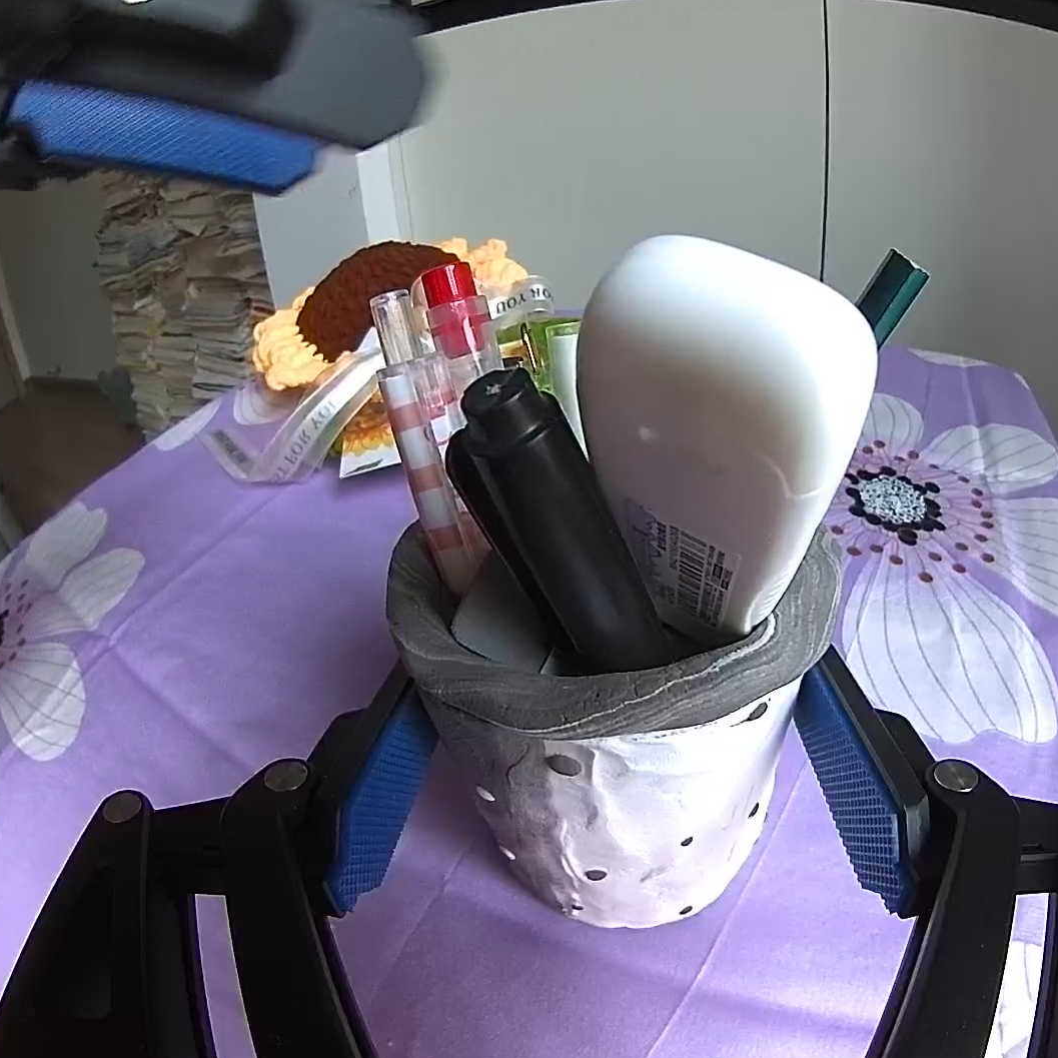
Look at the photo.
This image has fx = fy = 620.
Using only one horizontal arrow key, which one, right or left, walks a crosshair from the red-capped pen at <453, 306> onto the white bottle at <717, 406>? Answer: Right.
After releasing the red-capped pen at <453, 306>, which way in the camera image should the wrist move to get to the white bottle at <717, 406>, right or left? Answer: Right.
